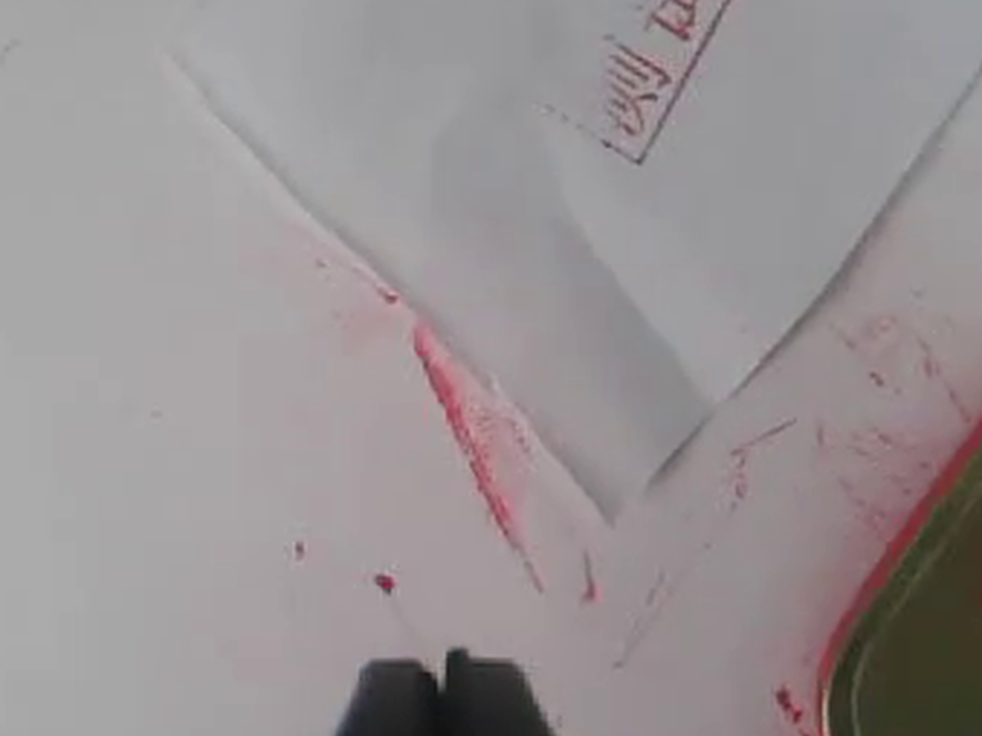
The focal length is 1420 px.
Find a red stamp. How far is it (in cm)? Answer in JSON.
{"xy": [650, 65], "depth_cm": 24.7}
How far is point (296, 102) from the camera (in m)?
0.232
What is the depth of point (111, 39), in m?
0.228
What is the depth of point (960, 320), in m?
0.259
